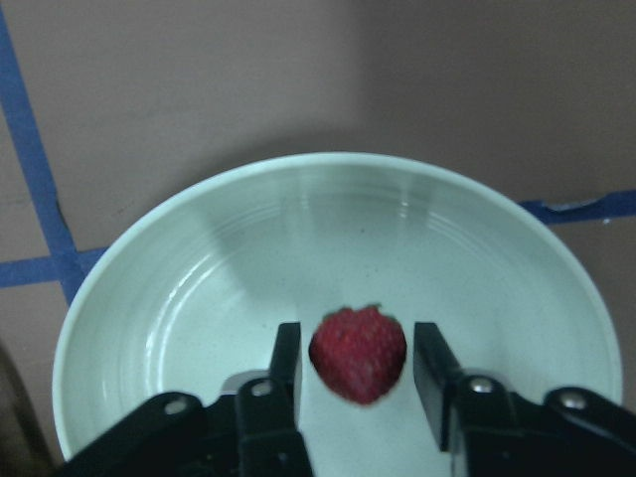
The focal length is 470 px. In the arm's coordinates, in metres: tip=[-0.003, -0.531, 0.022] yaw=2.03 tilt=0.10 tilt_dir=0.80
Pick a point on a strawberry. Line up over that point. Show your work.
Strawberry: at (358, 353)
Spot straight below the gripper: (359, 349)
Offset right in the picture ≈ -0.002 m
Offset up in the picture ≈ 0.008 m
Picture right, in the arm's axes = (cos(yaw), sin(yaw)) = (cos(2.03), sin(2.03)) = (-0.443, 0.896)
Picture up, in the arm's axes = (-sin(yaw), cos(yaw)) = (-0.896, -0.443)
Move = offset right * picture right + offset up * picture up = -0.002 * (-0.443, 0.896) + 0.008 * (-0.896, -0.443) = (-0.006, -0.005) m
Target = tip + move = (-0.003, -0.531) + (-0.006, -0.005) = (-0.009, -0.536) m
Length of the move = sqrt((-0.006)^2 + (-0.005)^2) = 0.008 m
Lined up before the move (within 0.02 m)? 0.008 < 0.02, so yes
